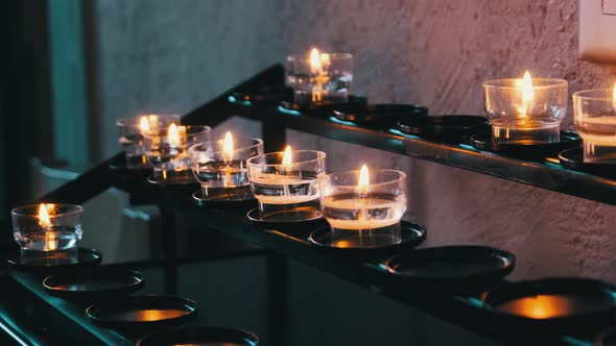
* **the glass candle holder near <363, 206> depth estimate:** 1.1 meters
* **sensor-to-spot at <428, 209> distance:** 1.5 meters
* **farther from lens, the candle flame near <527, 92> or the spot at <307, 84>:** the spot at <307, 84>
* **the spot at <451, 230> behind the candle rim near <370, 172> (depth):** 0.3 meters
